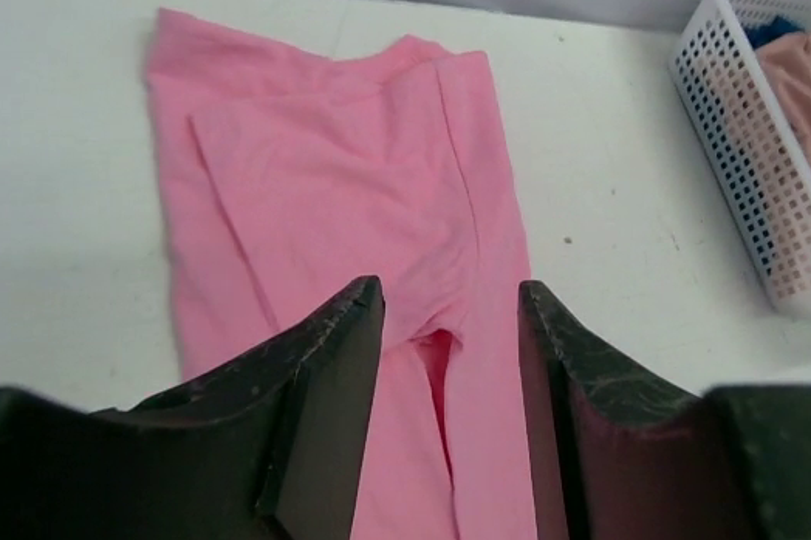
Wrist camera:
Along the tool's pointing axis, how far past the tip is the pink t-shirt at x=314, y=172, in cm? Roughly is fine. Digits only.

19

The pink t-shirt at x=314, y=172 sideways from the fingers: how far, in cm? Roughly is fine.

10 to the left

